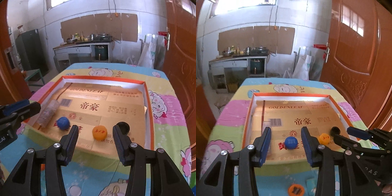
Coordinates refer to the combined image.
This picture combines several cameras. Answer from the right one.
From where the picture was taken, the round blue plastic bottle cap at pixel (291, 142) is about 186 mm away.
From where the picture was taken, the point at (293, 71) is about 2035 mm away.
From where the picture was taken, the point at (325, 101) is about 366 mm away.
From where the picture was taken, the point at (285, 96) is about 327 mm away.
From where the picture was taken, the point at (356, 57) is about 553 mm away.
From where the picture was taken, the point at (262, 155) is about 66 mm away.
